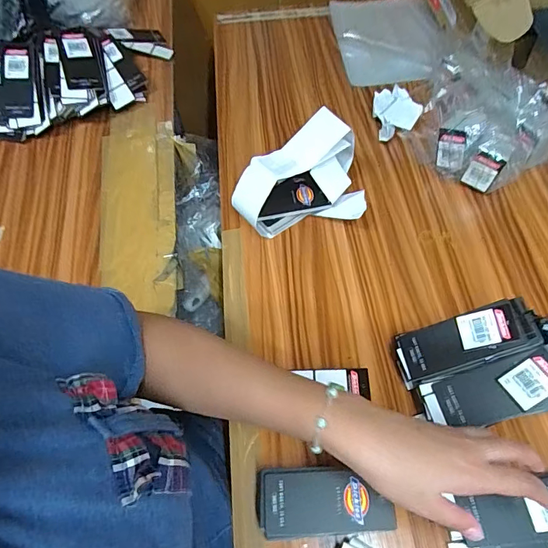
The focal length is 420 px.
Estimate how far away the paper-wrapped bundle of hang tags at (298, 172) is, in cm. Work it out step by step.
Edges: (234, 187), (353, 160)
Actual span ≈ 15.0 cm
Span in pixels = √((353 - 234)² + (187 - 160)²) = 122 px
Depth = focal length · actual span / span in pixels = 420 · 15.0 / 122 = 51.6 cm
